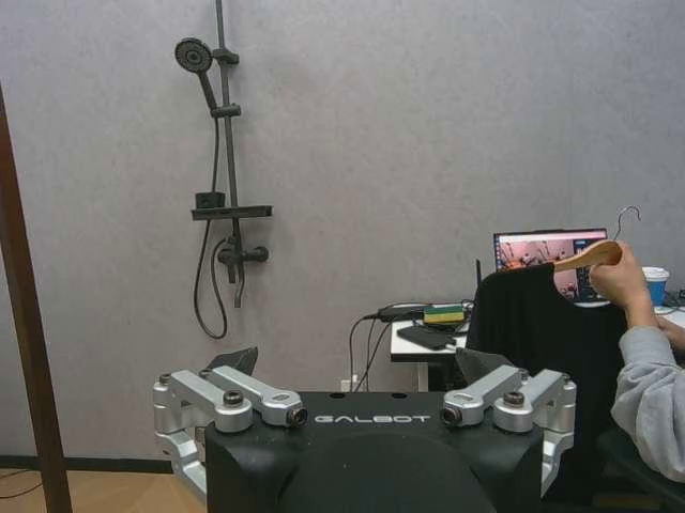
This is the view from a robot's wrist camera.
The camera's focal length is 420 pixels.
How far is point <658, 259> from where the picture was taken, in m? Reply in plain English.

Point <658, 259> sits about 1.42 meters away.

What's the depth of point <227, 80> in this frame, in m? Reply in plain English.

I'd say 1.50 meters.

Point <97, 275> vs point <491, 31>: is the first one nearer the camera? Reply YES or NO.

NO

Please tell me the depth of point <133, 56> as seen from the camera. Measure in m. Reply in plain English.

Point <133, 56> sits about 1.58 meters away.

How far back from the lens is point <259, 134>, in m? Reply in plain English.

It's 1.56 meters away.

So is point <224, 120> further from the camera than 2.8 meters, would you say? Reply YES or NO.

NO

